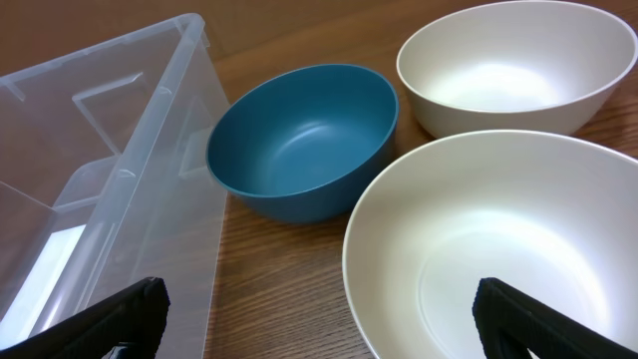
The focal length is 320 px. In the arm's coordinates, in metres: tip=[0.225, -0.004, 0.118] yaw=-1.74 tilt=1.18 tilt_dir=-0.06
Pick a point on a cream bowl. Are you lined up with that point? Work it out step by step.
Cream bowl: at (498, 260)
Spot straight below the gripper: below the image
Gap right in the image ≈ 0.090 m
Gap up in the image ≈ 0.064 m
Image right, in the arm's axes = (cos(yaw), sin(yaw)) = (cos(-1.74), sin(-1.74)) = (-0.168, -0.986)
Image up, in the arm's axes = (-sin(yaw), cos(yaw)) = (0.986, -0.168)
Move = gap right * image right + gap up * image up = 0.090 * (-0.168, -0.986) + 0.064 * (0.986, -0.168) = (0.048, -0.099) m
New position = tip + move = (0.225, -0.004) + (0.048, -0.099) = (0.273, -0.103) m
Length of the move = sqrt(0.048^2 + (-0.099)^2) = 0.110 m
Lined up (within 0.02 m)? 0.110 >= 0.02, so no
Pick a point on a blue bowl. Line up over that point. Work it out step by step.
Blue bowl: at (304, 141)
Spot straight below the gripper: below the image
Gap right in the image ≈ -0.049 m
Gap up in the image ≈ 0.222 m
Image right, in the arm's axes = (cos(yaw), sin(yaw)) = (cos(-1.74), sin(-1.74)) = (-0.168, -0.986)
Image up, in the arm's axes = (-sin(yaw), cos(yaw)) = (0.986, -0.168)
Move = gap right * image right + gap up * image up = -0.049 * (-0.168, -0.986) + 0.222 * (0.986, -0.168) = (0.227, 0.011) m
New position = tip + move = (0.225, -0.004) + (0.227, 0.011) = (0.452, 0.007) m
Length of the move = sqrt(0.227^2 + 0.011^2) = 0.227 m
Lined up before moving (within 0.02 m)? 0.227 >= 0.02, so no
